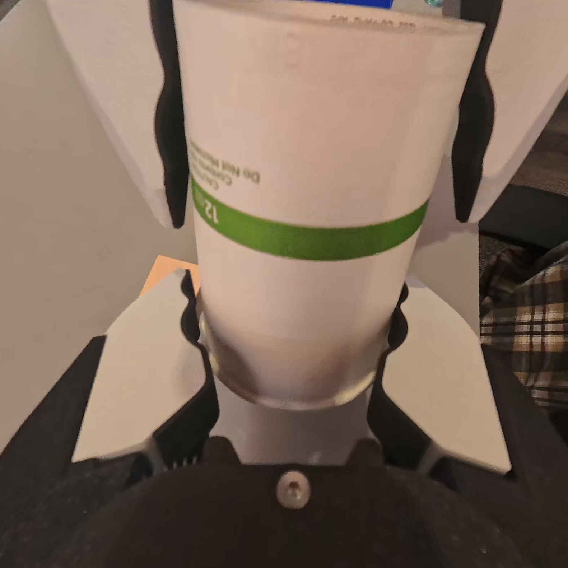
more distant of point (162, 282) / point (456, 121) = Point (456, 121)
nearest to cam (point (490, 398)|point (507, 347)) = Point (490, 398)
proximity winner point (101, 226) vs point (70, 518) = Point (70, 518)
